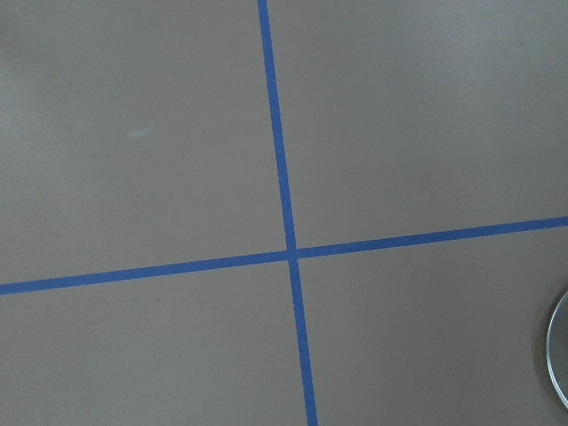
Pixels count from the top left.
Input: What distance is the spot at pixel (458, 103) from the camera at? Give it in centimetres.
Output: It's roughly 44.3 cm from the lens.
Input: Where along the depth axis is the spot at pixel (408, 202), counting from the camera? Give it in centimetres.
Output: It's roughly 43.2 cm from the lens.
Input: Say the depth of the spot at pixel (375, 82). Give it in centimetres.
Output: That's 44.1 cm.
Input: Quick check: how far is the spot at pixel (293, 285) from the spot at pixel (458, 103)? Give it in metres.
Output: Close to 0.263 m.
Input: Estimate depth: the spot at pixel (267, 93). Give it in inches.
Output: That's 17.1 in.
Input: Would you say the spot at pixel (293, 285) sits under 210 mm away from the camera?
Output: no
